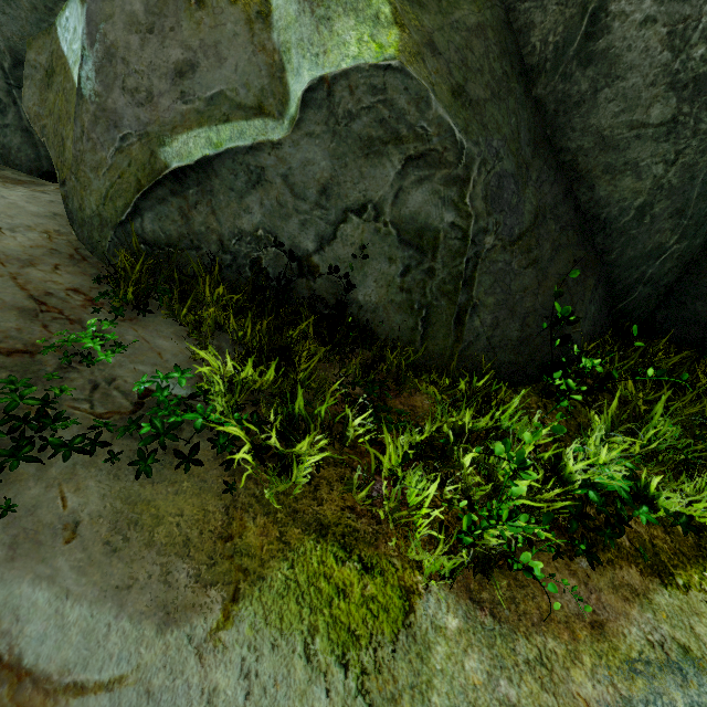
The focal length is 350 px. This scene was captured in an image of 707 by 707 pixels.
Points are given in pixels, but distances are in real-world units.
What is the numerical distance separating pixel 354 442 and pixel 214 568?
116cm

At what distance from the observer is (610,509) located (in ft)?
8.25

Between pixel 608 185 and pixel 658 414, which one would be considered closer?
pixel 658 414

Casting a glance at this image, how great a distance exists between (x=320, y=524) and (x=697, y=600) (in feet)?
7.60

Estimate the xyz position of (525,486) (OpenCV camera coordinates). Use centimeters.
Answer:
(101, 78, 208)

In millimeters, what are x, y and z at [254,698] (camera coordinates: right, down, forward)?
(-433, 1511, 1547)

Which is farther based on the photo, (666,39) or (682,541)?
(666,39)

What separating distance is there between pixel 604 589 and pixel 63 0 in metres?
8.53

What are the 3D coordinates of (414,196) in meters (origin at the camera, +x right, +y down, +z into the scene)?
(0.55, -1.42, 3.19)

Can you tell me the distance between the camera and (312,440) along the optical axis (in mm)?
2381

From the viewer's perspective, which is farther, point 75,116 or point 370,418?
point 75,116

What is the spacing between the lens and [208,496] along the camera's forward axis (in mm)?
2062

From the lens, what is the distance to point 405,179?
3129 millimetres

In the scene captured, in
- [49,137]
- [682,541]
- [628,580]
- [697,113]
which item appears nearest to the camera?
[628,580]

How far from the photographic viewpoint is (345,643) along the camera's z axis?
1746 mm

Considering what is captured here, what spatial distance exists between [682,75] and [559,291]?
2164 mm

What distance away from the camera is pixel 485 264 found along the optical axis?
10.9ft

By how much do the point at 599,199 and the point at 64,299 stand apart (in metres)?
5.16

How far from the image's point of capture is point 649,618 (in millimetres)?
2031

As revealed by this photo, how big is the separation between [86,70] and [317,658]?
15.8ft

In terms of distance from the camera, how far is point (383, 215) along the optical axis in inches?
130

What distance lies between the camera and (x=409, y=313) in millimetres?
3354

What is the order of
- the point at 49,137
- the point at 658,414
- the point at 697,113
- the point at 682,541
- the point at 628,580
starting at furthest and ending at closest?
the point at 49,137 → the point at 697,113 → the point at 658,414 → the point at 682,541 → the point at 628,580
